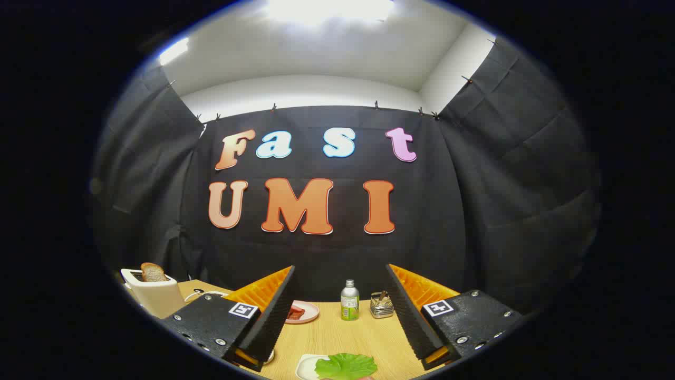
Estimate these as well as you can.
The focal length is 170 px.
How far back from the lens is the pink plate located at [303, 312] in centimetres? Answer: 51.6 cm.
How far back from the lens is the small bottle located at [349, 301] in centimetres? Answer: 46.2 cm.
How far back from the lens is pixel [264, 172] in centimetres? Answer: 95.6 cm.
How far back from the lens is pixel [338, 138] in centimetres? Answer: 104.2 cm.
